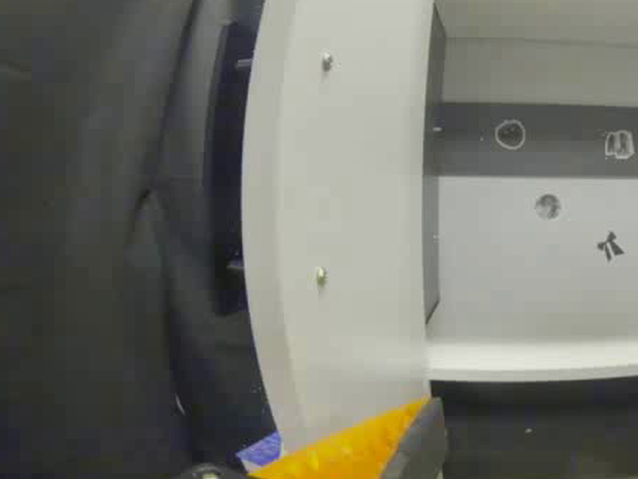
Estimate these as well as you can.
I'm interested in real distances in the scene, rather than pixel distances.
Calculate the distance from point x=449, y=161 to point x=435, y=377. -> Just about 366 millimetres.
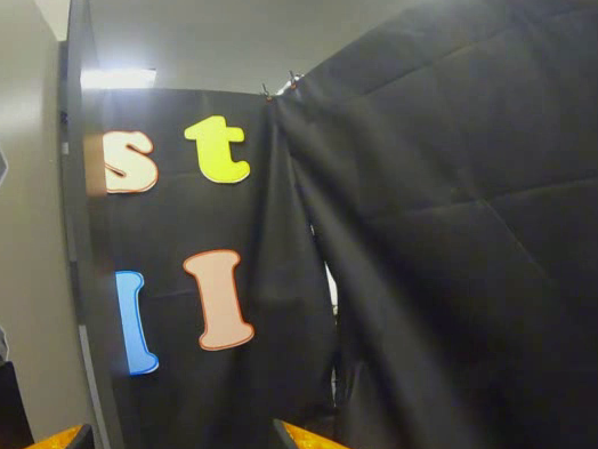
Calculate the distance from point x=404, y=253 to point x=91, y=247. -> Just about 659 millimetres.
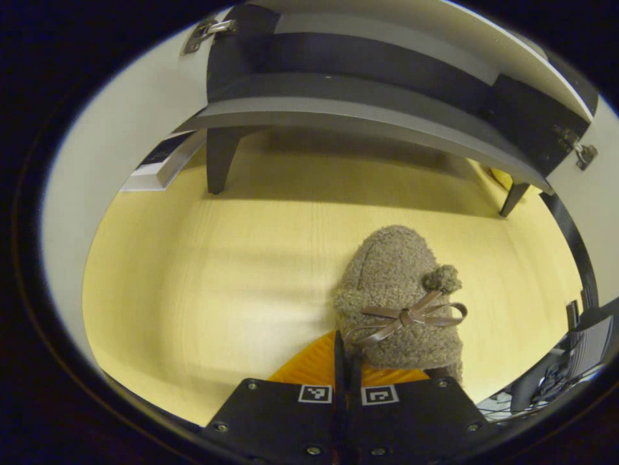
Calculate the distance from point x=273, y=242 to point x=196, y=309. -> Just about 98 millimetres.
